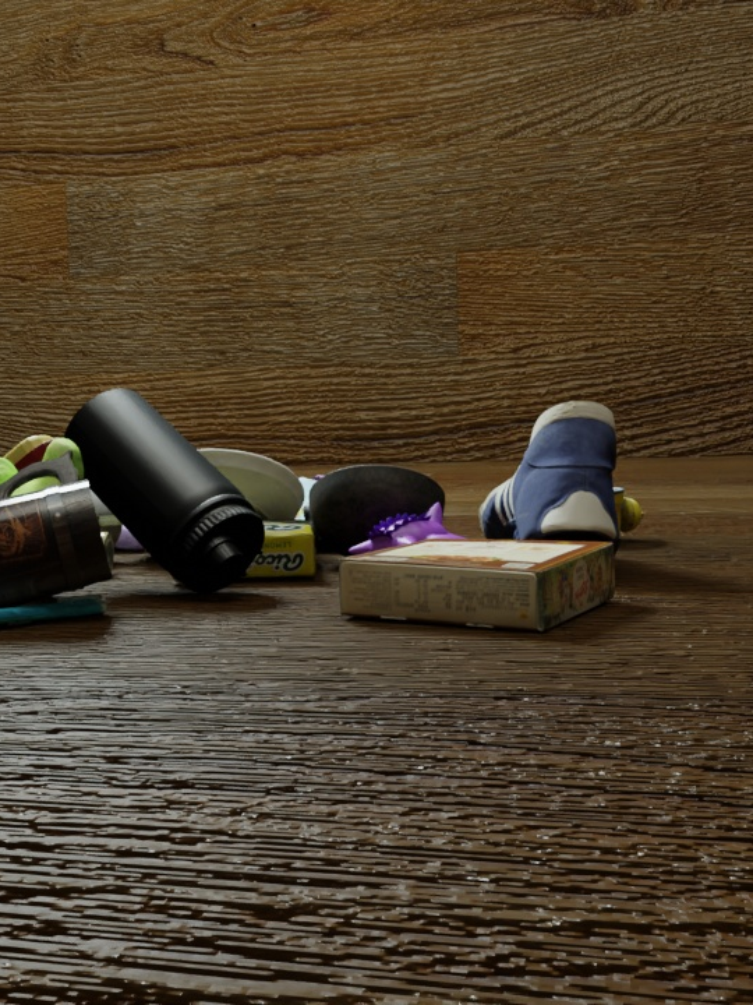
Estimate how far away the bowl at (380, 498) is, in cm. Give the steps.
Opposite edges: (316, 549), (442, 487)
Actual size parallel to the image plane ≈ 12.4 cm
Size in pixels = √((442 − 316)² + (549 − 487)²) = 140 px
Focal length ≈ 1280 px
Depth = focal length × actual size ÷ size in pixels = 1280 × 12.4 ÷ 140 = 113.4 cm
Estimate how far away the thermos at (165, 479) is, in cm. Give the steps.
Opposite edges: (78, 409), (244, 576)
Actual size parallel to the image plane ≈ 18.9 cm
Size in pixels = √((244 − 78)² + (576 − 409)²) = 235 px
Depth = focal length × actual size ÷ size in pixels = 1280 × 18.9 ÷ 235 = 102.9 cm
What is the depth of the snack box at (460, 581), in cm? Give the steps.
Opposite edges: (338, 586), (614, 586)
Actual size parallel to the image plane ≈ 18.9 cm
Size in pixels = 614 − 338 = 276 px
Depth = focal length × actual size ÷ size in pixels = 1280 × 18.9 ÷ 276 = 87.7 cm
